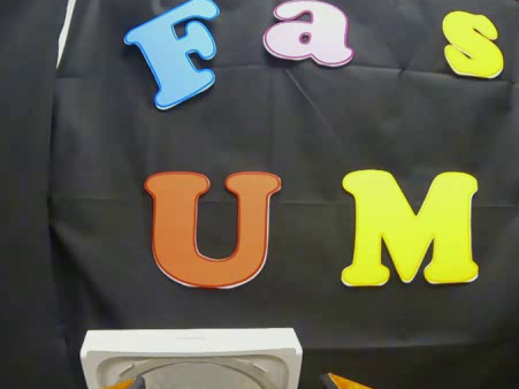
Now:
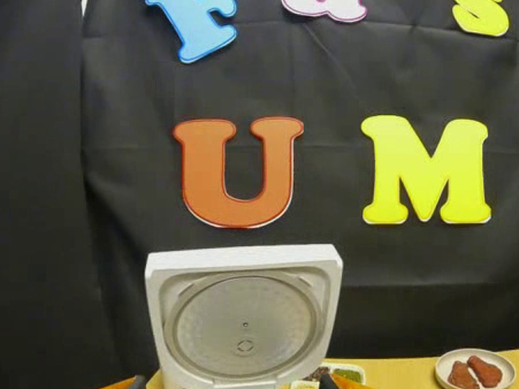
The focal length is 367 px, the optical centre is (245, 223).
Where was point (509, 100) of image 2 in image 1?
[501, 149]
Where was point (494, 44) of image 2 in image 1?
[487, 87]
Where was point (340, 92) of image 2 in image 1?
[321, 144]
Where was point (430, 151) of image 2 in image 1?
[416, 207]
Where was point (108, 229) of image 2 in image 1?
[74, 280]
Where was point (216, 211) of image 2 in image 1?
[187, 269]
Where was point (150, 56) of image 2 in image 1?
[125, 101]
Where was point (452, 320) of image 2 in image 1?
[432, 382]
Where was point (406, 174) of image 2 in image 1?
[389, 233]
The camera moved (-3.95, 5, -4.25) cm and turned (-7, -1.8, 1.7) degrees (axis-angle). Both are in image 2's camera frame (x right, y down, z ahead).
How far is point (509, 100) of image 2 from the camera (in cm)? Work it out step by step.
In image 1: (501, 149)
Lens distortion: too large to triangulate
Depth ≈ 73.1 cm
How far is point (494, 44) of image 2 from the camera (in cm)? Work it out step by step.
In image 1: (487, 87)
Lens distortion: too large to triangulate
Depth ≈ 70.3 cm
